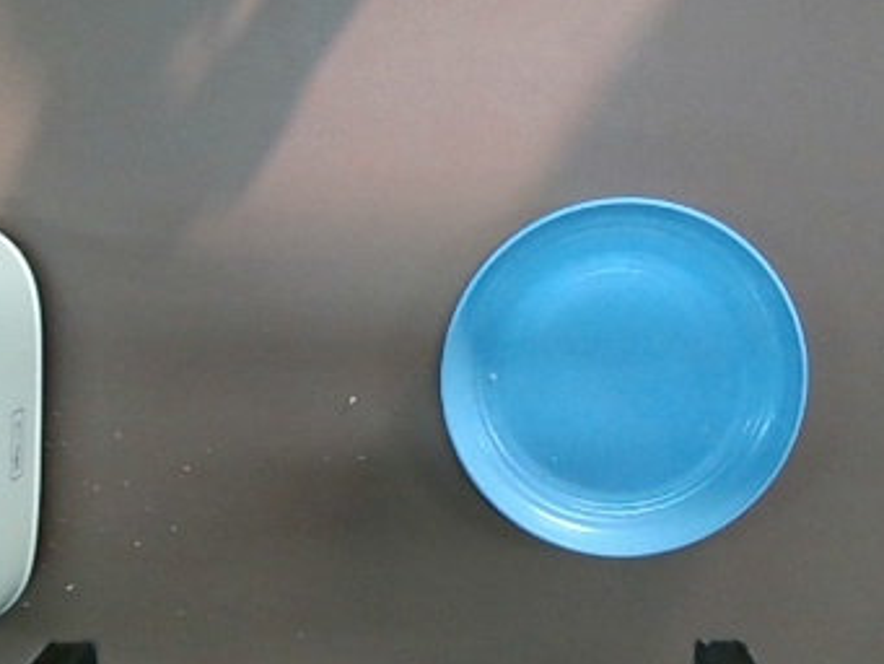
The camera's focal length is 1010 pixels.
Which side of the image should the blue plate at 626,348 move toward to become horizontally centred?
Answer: left
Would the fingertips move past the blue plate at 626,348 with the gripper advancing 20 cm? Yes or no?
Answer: No.
